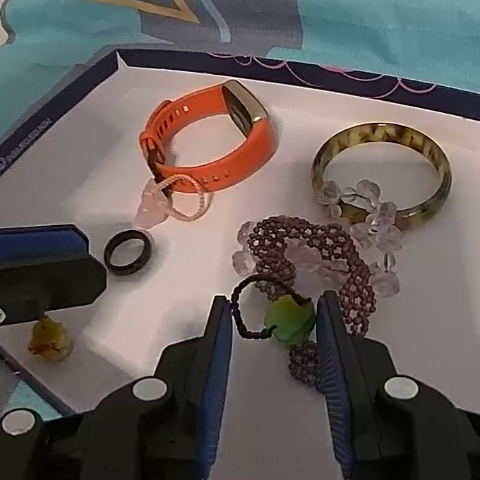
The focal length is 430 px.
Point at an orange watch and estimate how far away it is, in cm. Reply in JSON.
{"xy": [231, 100], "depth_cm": 21.5}
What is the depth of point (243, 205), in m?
0.19
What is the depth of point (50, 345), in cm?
14.4
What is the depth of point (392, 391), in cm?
7.6
